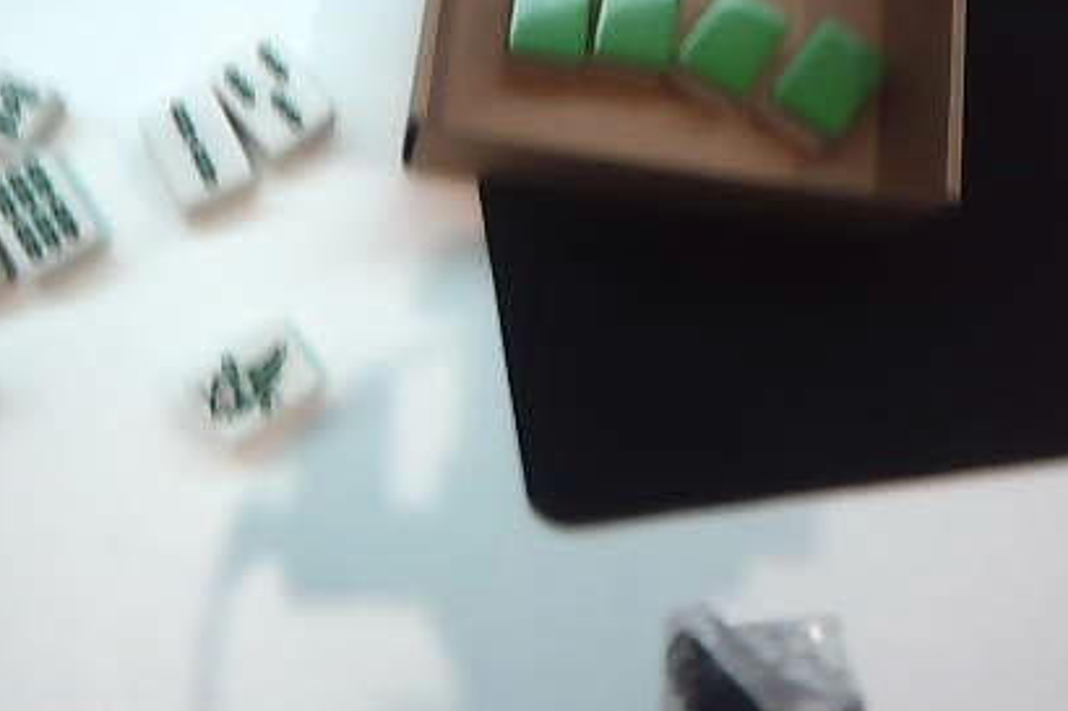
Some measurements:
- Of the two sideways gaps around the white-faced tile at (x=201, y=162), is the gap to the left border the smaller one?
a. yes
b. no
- a
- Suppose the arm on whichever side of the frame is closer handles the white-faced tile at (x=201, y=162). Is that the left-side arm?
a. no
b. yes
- b
